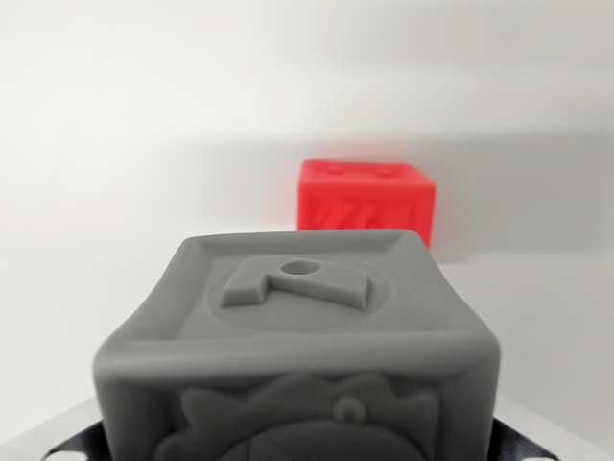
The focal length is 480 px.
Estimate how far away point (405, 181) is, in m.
0.198
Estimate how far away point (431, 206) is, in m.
0.189
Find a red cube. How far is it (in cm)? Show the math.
Position in the image: (342, 194)
Edge pixels: (299, 189), (433, 207)
Span in pixels = √((433 − 299)² + (207 − 189)²) = 135 px
Physical span ≈ 5.3 cm
Depth = focal length × physical span ÷ span in pixels = 480 × 5.3 ÷ 135 = 18.8 cm
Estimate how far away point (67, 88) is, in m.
0.227
